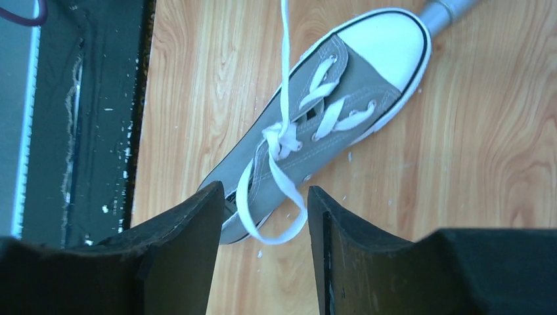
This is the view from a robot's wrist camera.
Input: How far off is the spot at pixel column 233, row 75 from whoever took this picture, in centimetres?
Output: Roughly 27.8 centimetres.
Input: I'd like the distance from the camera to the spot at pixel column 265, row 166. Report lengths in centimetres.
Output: It's about 20.5 centimetres away.
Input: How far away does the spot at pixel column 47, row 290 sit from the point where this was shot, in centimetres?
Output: I'd say 3.9 centimetres.
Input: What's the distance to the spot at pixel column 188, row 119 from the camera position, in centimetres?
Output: Somewhere near 28.4 centimetres.
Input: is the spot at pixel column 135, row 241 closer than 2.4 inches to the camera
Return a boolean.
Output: False
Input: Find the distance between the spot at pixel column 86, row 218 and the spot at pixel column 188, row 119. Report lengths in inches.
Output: That's roughly 6.1 inches.
